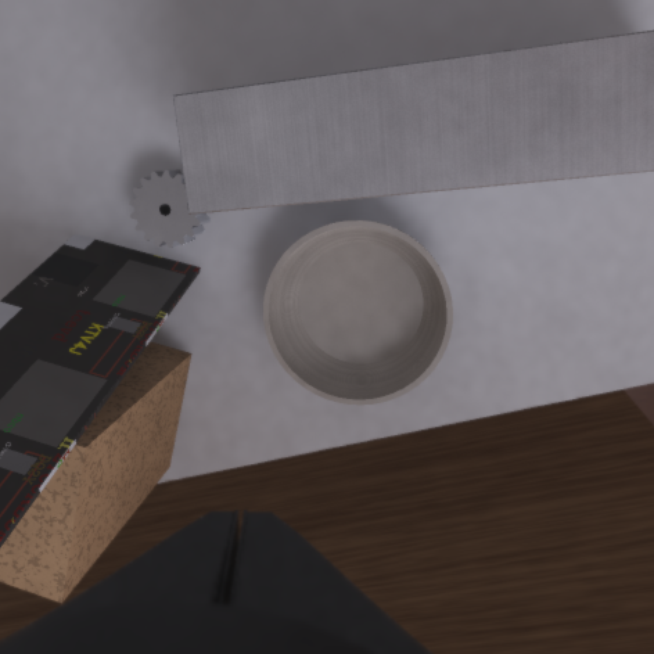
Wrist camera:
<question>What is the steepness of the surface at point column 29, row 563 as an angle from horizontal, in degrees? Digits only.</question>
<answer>0</answer>
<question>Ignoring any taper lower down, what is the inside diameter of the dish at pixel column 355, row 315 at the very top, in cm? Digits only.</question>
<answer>11.3</answer>
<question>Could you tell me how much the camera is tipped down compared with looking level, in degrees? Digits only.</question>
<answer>74</answer>
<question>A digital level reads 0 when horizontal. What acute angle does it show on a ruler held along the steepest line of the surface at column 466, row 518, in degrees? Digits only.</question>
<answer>90</answer>
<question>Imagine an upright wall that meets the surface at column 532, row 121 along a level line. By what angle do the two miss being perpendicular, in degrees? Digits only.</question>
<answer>0</answer>
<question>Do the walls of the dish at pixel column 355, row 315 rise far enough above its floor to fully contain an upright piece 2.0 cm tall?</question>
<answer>Yep.</answer>
